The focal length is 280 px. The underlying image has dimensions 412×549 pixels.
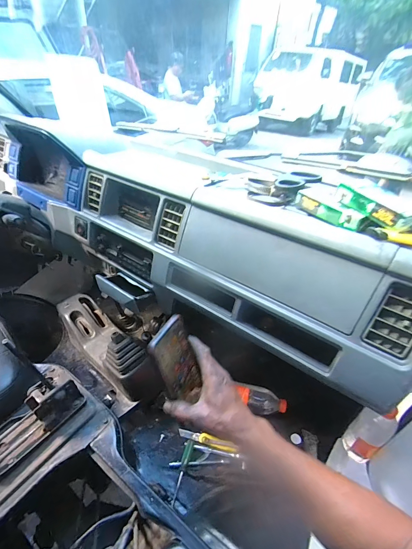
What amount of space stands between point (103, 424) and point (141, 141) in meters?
0.660

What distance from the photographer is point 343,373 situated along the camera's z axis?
0.386 meters

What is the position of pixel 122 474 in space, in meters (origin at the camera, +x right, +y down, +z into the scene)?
(-0.174, 0.415, 0.549)

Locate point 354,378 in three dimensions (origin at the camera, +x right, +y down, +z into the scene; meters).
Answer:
(0.197, 0.139, 0.378)

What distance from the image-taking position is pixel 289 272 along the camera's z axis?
0.416 m

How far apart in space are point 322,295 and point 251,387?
0.593 meters

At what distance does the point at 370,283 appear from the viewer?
0.363 meters

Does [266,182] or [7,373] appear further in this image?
[7,373]

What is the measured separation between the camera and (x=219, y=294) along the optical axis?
48.4cm

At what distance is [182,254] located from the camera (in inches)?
20.24

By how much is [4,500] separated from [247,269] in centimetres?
64.9

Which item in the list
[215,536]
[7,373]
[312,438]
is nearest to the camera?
[215,536]

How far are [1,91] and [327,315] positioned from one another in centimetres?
102.8

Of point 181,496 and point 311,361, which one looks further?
point 181,496

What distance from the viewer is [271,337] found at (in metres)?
0.451

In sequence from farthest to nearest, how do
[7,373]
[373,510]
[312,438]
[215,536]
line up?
[312,438] > [7,373] > [215,536] > [373,510]

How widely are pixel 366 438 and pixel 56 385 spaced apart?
0.752m

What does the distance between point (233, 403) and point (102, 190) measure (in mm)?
496

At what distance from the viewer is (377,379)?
0.361 m

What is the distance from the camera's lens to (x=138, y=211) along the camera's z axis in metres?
0.617

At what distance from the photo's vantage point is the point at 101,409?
0.655 meters

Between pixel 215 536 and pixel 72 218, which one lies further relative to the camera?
pixel 72 218

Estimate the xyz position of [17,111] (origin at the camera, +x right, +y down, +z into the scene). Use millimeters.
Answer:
(-562, -481, 863)
